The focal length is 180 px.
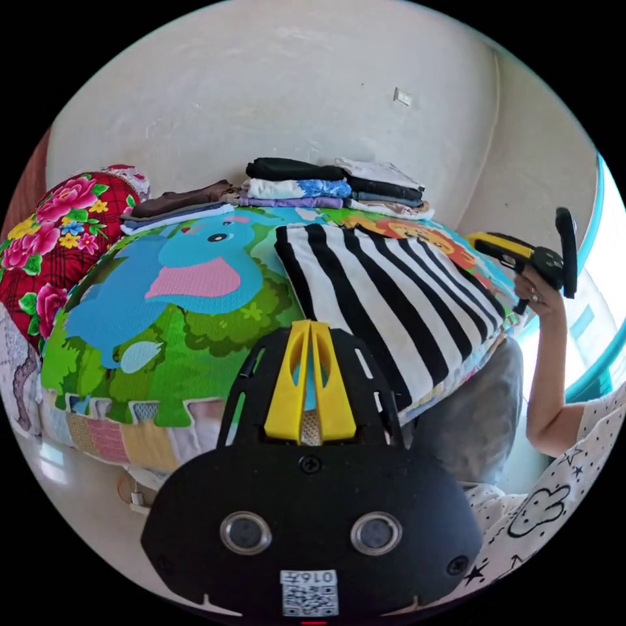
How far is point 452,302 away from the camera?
293mm

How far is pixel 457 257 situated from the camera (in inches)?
22.13

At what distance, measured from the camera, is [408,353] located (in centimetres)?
22.9

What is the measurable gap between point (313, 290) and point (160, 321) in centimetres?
25.3

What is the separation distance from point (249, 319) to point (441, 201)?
1956mm

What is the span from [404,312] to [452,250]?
2.036ft

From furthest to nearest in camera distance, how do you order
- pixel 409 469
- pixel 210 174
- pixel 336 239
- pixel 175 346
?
pixel 210 174 → pixel 336 239 → pixel 175 346 → pixel 409 469

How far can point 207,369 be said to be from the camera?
0.205m

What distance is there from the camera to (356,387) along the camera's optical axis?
77 millimetres

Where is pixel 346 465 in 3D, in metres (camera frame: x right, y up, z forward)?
(0.010, -0.044, 0.045)

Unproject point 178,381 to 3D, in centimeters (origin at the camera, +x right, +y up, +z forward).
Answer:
(-17.2, -7.7, 18.6)

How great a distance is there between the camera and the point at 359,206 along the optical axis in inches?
29.82

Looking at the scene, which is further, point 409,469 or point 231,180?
point 231,180

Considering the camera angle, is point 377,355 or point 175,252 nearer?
point 377,355

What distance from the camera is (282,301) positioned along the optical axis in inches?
11.62

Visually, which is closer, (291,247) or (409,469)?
(409,469)

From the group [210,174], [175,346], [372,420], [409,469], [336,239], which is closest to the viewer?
[409,469]

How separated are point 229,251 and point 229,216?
289mm

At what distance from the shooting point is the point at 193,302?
0.267m

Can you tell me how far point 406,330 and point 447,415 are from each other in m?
0.380

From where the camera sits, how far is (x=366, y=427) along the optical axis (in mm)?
61

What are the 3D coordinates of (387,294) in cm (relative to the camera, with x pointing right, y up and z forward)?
(11.7, 4.1, 28.2)

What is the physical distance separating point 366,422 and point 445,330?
265 millimetres
